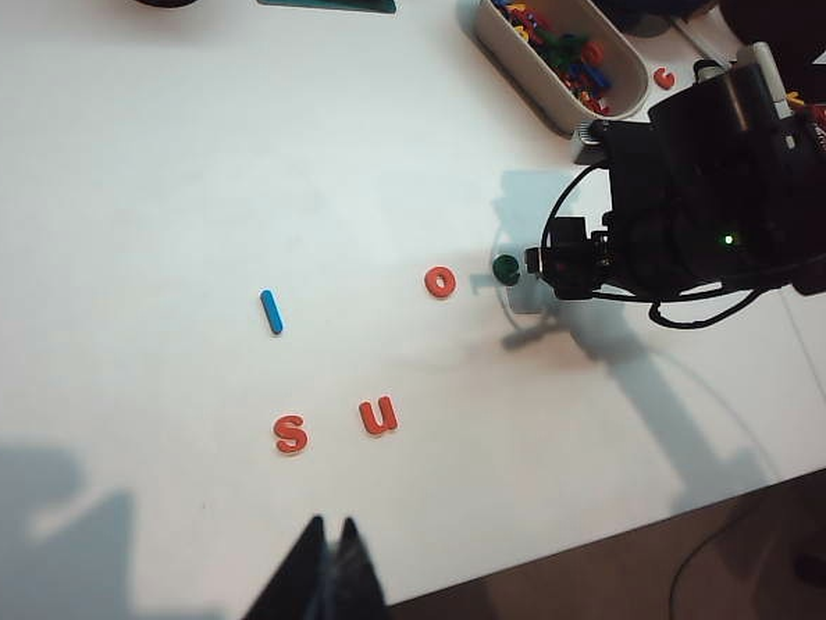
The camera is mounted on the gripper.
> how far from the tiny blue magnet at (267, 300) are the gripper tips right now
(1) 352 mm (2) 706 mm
(1)
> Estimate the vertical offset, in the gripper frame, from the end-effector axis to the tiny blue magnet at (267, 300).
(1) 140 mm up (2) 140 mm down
(2)
